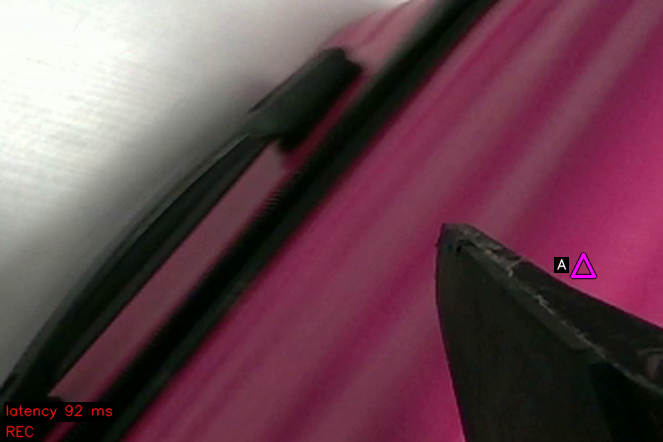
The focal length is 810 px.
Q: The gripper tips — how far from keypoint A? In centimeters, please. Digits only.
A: 8.6
